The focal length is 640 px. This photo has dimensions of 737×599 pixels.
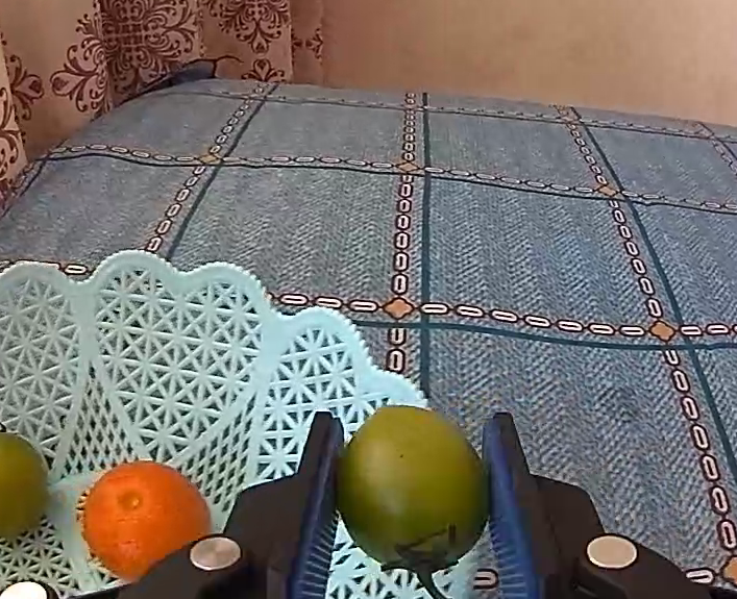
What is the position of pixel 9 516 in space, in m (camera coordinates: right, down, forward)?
(-0.117, 0.071, 0.177)

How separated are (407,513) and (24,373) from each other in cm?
17.8

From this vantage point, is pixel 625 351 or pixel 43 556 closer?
pixel 43 556

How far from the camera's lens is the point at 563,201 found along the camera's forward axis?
373mm

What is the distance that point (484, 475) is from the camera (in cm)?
11.0

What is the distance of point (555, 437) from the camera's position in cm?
23.7

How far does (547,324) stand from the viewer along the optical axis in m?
0.289

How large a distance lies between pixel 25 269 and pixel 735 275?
349mm

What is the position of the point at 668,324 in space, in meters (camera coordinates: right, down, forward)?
(0.147, 0.013, 0.291)

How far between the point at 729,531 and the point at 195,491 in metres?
0.188

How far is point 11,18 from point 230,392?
0.361 metres

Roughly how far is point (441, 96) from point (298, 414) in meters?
0.387

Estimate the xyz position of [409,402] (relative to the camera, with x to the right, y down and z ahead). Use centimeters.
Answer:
(1.1, 2.9, 17.6)

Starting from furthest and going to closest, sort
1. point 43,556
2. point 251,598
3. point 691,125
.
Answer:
point 691,125 > point 43,556 > point 251,598

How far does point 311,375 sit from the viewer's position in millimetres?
209

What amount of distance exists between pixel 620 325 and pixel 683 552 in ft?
0.405

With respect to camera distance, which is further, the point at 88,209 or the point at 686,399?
the point at 88,209

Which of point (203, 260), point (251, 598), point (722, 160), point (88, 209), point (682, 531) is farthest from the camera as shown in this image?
point (722, 160)

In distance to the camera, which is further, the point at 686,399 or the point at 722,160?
the point at 722,160

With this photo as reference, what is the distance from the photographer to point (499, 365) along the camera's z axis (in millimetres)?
266

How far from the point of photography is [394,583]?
0.158 meters

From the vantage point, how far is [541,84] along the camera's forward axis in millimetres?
1083

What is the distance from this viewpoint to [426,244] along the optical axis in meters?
0.327
